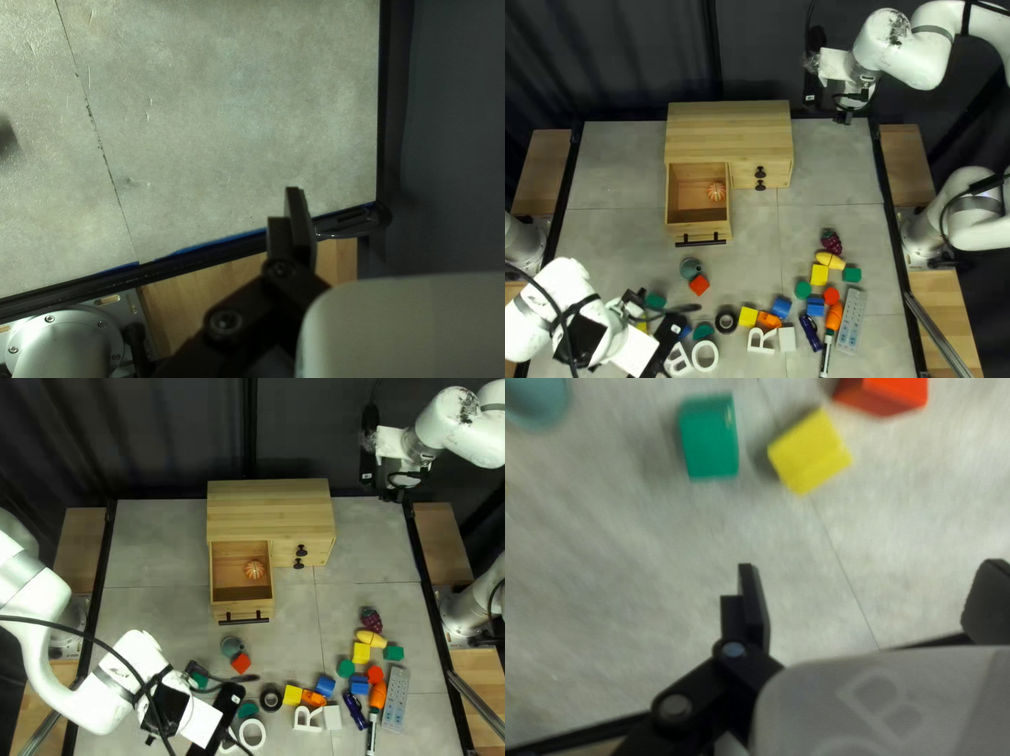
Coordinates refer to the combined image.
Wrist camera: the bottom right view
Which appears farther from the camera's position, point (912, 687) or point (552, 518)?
point (552, 518)

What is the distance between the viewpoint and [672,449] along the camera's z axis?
0.262 metres

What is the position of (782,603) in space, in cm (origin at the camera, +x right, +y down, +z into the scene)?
(2.3, 3.5, 36.4)

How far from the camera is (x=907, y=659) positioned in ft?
0.277

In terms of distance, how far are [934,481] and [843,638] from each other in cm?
18.0

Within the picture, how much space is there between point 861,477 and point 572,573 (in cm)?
25.9

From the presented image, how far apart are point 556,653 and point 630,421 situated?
29.4 centimetres

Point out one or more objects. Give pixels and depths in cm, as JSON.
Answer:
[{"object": "red block", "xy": [883, 394], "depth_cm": 20.8}, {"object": "teal rounded vessel", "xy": [533, 401], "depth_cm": 22.5}]

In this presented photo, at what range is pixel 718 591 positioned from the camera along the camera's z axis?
0.352 meters

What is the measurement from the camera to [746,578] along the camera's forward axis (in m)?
0.135

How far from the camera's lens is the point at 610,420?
0.247 metres

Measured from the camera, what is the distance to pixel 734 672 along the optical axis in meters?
0.099

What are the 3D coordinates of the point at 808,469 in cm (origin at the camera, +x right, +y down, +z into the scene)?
(3.0, -5.8, 23.3)

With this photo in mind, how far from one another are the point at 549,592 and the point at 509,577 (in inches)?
1.49

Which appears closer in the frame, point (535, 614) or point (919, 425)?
point (919, 425)

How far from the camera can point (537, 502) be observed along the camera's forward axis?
28.7cm

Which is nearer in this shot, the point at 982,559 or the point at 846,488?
the point at 846,488

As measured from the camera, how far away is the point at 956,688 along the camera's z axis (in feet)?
0.254
